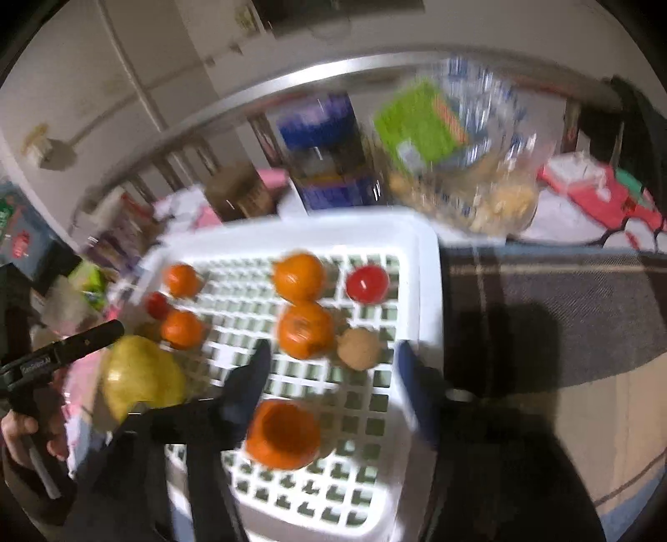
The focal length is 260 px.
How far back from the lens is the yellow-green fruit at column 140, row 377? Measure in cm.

13 cm.

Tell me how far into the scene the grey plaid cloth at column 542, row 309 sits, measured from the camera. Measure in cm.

15 cm.

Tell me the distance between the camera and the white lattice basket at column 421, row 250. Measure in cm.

17 cm.

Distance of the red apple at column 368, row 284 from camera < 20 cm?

Yes.

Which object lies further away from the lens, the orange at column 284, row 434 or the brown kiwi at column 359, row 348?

The brown kiwi.

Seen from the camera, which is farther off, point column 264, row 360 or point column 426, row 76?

Point column 426, row 76.

